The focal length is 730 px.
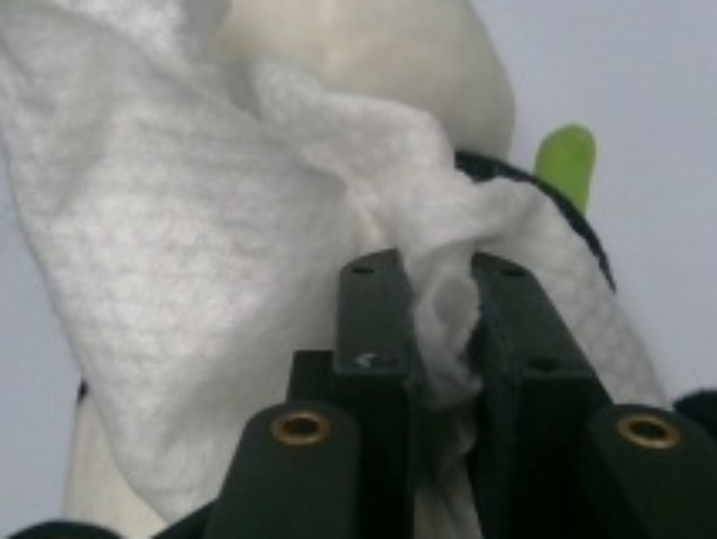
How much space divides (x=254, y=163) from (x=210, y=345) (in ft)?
0.09

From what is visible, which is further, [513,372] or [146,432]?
[146,432]

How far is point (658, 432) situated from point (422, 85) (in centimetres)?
11.3

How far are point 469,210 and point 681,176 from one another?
216 millimetres

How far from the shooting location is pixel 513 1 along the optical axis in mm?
335

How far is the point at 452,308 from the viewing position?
99mm

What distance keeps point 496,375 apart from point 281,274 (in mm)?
40

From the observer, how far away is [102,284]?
107 millimetres

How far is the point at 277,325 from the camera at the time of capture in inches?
4.29

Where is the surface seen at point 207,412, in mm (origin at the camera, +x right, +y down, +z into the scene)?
(-22, 21, 107)

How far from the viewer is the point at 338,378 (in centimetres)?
7.6

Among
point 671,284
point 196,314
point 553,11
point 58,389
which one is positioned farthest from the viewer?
point 553,11

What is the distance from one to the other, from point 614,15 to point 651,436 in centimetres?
30.8

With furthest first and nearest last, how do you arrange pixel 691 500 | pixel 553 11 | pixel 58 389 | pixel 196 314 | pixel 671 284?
pixel 553 11 → pixel 671 284 → pixel 58 389 → pixel 196 314 → pixel 691 500

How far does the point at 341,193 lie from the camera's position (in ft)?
0.41

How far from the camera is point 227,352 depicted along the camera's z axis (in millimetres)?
106

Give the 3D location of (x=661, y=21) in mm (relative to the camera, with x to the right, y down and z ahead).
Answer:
(139, -113, 332)

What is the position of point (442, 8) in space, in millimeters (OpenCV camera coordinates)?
(20, -62, 172)

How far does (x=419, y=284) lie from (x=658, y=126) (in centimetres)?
23.9

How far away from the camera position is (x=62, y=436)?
0.807 ft

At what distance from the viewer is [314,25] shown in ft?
0.51

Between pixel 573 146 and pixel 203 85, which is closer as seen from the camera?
pixel 203 85

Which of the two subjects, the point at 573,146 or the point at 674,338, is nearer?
the point at 674,338
